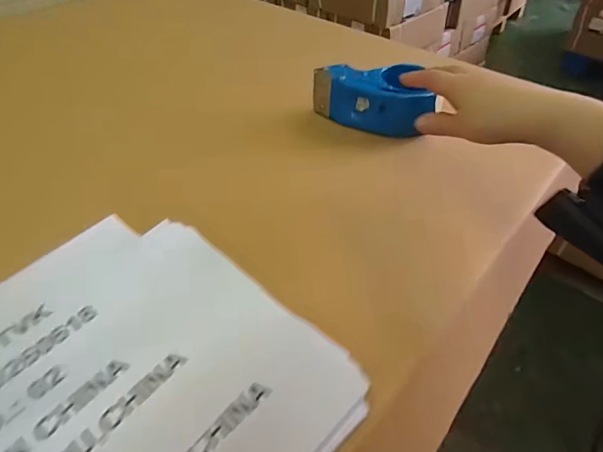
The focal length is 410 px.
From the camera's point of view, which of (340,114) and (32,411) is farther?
(340,114)

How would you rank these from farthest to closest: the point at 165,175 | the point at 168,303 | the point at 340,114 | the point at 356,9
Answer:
the point at 356,9
the point at 165,175
the point at 340,114
the point at 168,303

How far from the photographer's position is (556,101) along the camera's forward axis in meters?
0.282

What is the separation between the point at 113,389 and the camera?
0.932ft

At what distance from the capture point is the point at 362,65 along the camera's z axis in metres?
0.778

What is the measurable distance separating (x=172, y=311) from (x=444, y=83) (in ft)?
0.980

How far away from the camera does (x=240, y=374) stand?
29.0 centimetres

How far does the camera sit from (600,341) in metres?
1.330

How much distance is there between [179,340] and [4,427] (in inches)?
4.35

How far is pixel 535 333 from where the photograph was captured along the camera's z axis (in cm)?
142.2

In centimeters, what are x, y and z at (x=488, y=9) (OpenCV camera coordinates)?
(95.5, -111.0, 199.6)

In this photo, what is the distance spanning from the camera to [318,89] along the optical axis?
0.524m

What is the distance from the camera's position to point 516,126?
12.13 inches

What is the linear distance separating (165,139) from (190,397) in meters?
0.628

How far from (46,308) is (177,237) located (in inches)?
4.29

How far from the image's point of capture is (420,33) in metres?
1.706

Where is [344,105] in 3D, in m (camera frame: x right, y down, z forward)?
(0.054, -0.153, 0.506)

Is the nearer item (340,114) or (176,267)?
(176,267)

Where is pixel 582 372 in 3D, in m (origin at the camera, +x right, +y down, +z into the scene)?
(0.943, 0.487, 1.360)

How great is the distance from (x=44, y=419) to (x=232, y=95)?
691mm

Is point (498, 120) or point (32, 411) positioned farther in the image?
point (498, 120)

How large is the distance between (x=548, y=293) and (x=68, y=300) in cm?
155.7

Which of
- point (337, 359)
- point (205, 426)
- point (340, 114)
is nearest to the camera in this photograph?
point (205, 426)
